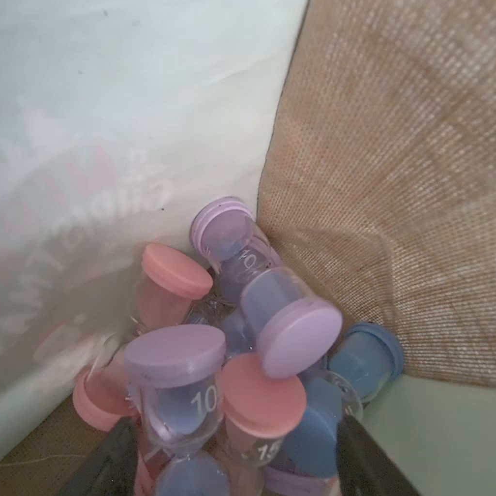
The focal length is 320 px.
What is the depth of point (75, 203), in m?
0.111
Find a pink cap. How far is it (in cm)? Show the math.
Position in the image: (169, 268)
Edge pixels: (143, 251), (207, 292)
Size in the image = √((207 − 143)² + (292 − 251)²) = 76 px
Physical size ≈ 3.9 cm
Distance from the camera = focal length × physical size ÷ size in the image = 320 × 3.9 ÷ 76 = 16.4 cm
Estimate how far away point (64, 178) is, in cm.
10.1
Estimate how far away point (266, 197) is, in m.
0.197
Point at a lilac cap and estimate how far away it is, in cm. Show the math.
Position in the image: (172, 357)
Edge pixels: (125, 364), (224, 348)
Size in the image = √((224 − 125)² + (364 − 348)²) = 100 px
Physical size ≈ 4.2 cm
Distance from the camera = focal length × physical size ÷ size in the image = 320 × 4.2 ÷ 100 = 13.4 cm
